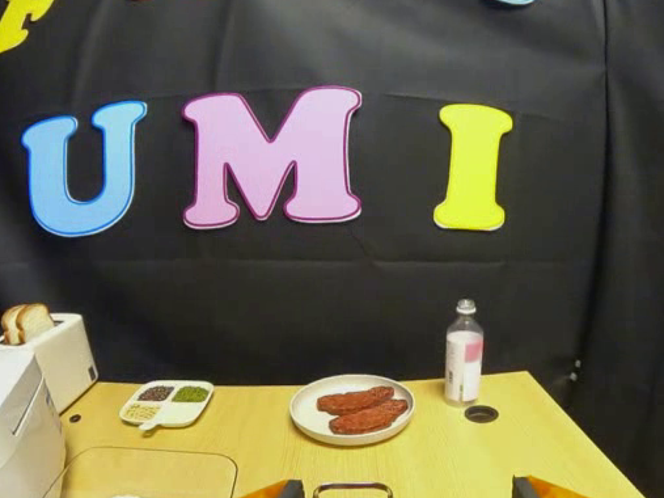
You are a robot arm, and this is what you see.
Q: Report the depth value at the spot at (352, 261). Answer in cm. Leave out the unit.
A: 86.7
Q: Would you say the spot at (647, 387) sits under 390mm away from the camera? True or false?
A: False
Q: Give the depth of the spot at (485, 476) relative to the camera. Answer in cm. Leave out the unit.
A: 43.3
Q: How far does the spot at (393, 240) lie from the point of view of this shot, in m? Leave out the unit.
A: 0.871
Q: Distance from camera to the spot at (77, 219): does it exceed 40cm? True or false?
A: True
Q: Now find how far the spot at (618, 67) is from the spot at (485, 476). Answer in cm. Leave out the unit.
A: 115.3
